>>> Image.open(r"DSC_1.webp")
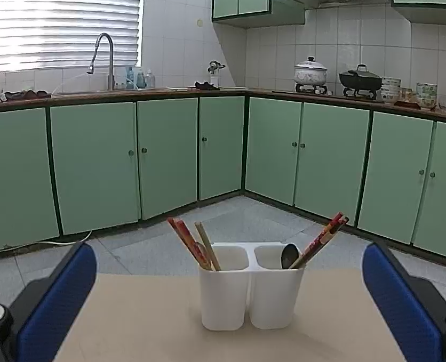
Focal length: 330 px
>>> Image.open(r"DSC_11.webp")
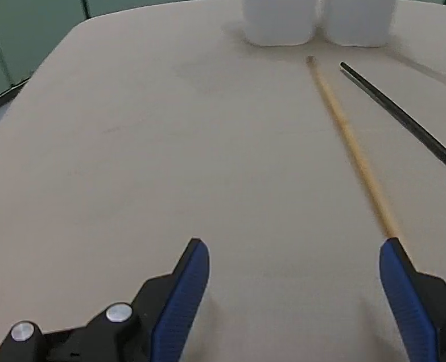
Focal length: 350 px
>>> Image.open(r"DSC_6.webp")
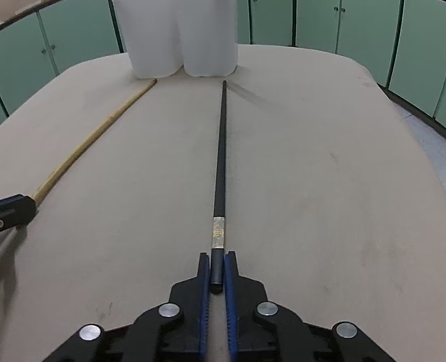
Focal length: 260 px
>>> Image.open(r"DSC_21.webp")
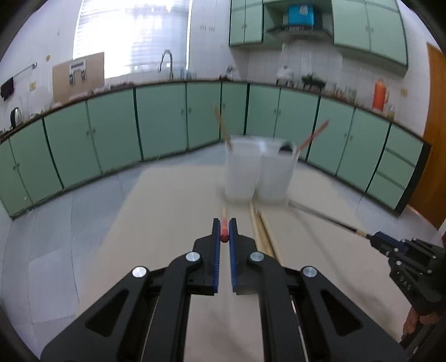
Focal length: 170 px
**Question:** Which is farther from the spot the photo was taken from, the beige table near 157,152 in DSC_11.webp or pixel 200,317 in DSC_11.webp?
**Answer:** beige table near 157,152 in DSC_11.webp

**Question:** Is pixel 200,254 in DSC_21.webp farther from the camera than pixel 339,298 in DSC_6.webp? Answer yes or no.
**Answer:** no

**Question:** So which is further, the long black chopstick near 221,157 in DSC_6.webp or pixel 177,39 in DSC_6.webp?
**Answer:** pixel 177,39 in DSC_6.webp

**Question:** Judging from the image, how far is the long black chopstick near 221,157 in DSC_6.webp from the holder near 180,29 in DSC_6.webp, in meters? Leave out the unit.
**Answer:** 0.2

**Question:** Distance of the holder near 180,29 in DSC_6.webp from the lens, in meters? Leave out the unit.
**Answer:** 0.3

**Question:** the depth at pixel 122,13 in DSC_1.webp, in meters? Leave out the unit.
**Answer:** 2.0

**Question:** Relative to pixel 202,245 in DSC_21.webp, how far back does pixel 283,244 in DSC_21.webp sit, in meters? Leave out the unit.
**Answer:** 0.2

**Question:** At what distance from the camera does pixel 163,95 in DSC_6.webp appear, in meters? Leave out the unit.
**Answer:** 0.3

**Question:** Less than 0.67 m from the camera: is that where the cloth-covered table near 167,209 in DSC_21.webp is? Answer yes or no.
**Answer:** yes

